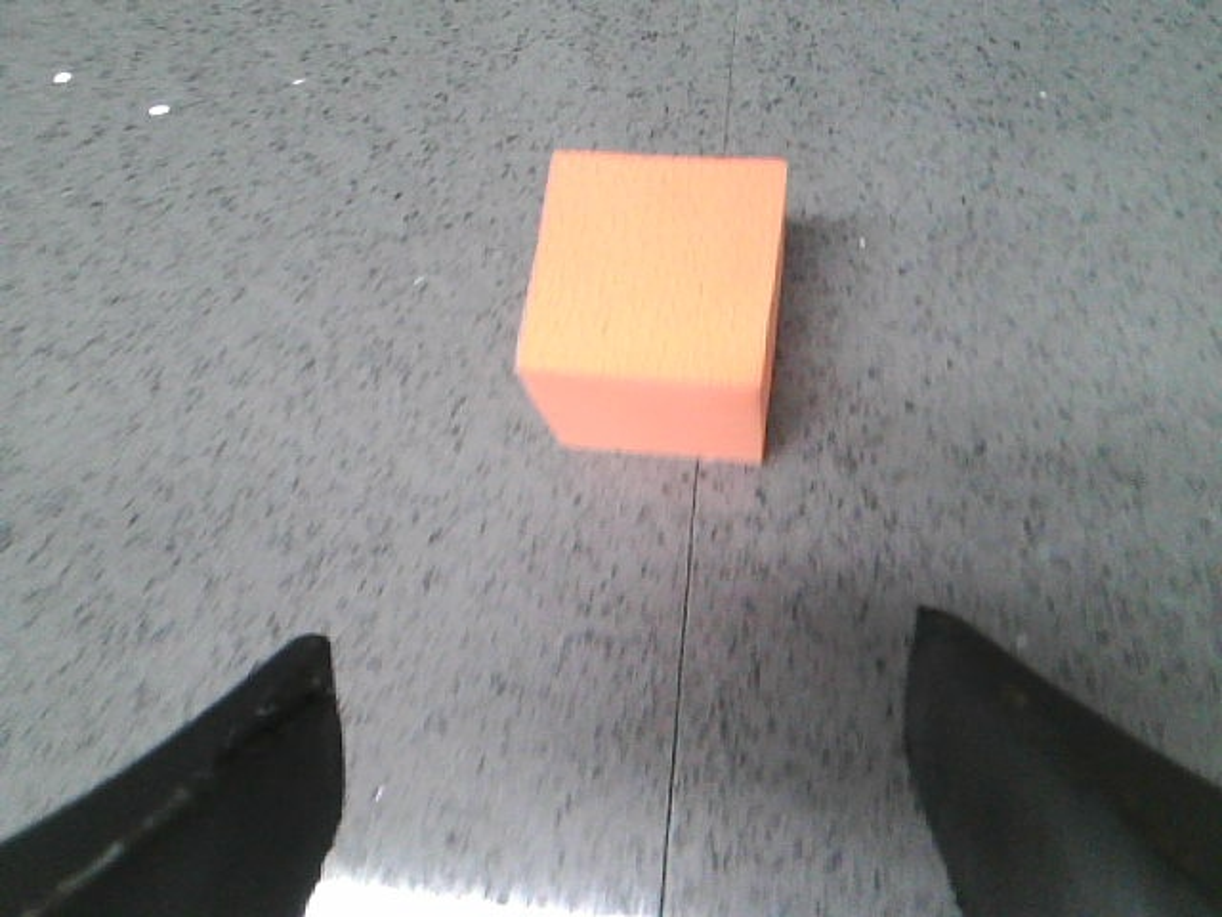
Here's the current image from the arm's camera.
Could you tell me whether the orange cube would fit into a gap 4 inches wide? Return a boolean.
True
What's the depth of the orange cube in this frame? A rough figure will do.
9 inches
